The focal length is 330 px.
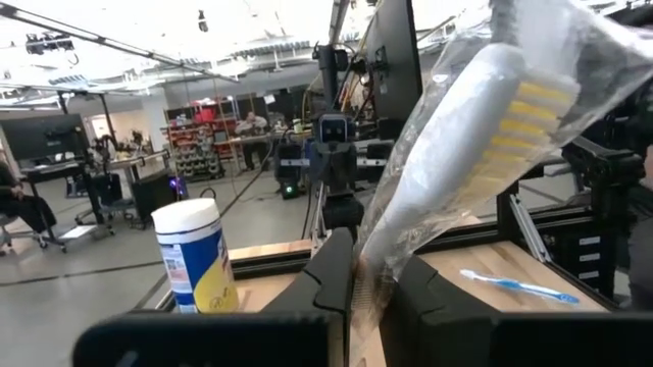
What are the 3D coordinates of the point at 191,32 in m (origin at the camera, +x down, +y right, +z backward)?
(-2.208, -1.966, -4.674)

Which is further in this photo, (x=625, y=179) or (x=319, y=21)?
(x=319, y=21)

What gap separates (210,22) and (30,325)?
412.2cm

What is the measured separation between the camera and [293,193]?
14.741 feet

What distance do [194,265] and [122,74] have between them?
543.2 cm

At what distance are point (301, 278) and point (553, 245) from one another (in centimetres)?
84.8

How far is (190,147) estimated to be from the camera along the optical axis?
16.606ft

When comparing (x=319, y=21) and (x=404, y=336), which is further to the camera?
(x=319, y=21)

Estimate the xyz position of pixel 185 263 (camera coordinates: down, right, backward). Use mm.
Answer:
(129, -242, -553)

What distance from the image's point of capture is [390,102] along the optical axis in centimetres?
124.4

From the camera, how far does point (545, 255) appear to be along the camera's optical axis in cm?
63.6

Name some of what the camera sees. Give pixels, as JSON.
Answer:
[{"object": "plastic-wrapped toothbrush", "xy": [480, 133]}]

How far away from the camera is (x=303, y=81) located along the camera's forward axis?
5.172m

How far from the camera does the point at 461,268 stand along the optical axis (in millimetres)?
652

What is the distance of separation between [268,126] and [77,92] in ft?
8.806

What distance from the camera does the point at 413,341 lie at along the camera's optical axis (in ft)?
0.207

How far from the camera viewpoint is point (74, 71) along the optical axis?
15.134 ft

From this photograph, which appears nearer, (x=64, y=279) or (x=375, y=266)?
(x=375, y=266)
